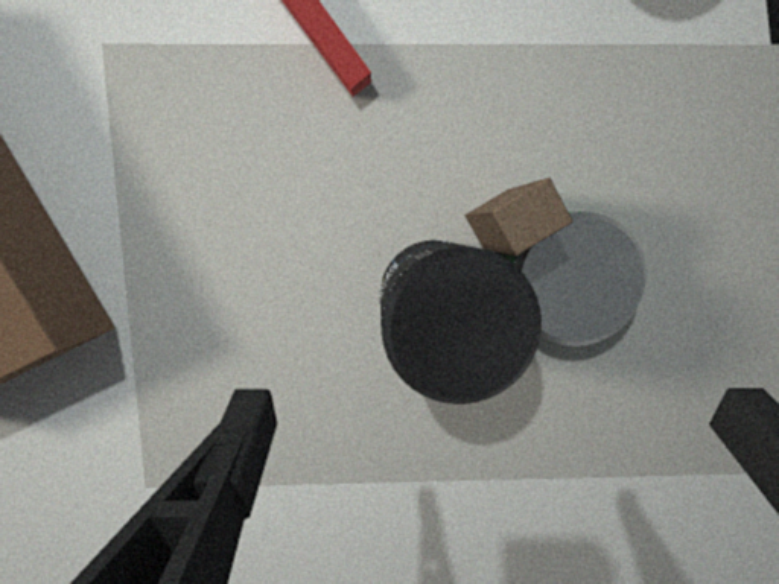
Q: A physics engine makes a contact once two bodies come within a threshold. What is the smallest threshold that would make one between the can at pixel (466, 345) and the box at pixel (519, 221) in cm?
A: 0.9 centimetres.
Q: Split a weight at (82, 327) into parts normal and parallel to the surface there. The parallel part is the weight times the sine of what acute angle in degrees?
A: 90 degrees.
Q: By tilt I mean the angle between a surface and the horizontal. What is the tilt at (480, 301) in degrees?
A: 0 degrees.
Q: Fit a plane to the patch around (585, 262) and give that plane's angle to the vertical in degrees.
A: 90 degrees.
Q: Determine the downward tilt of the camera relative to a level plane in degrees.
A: 81 degrees.
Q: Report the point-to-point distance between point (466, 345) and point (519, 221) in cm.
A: 7.4 centimetres.
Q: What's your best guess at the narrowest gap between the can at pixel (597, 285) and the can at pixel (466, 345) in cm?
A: 0.9 centimetres.
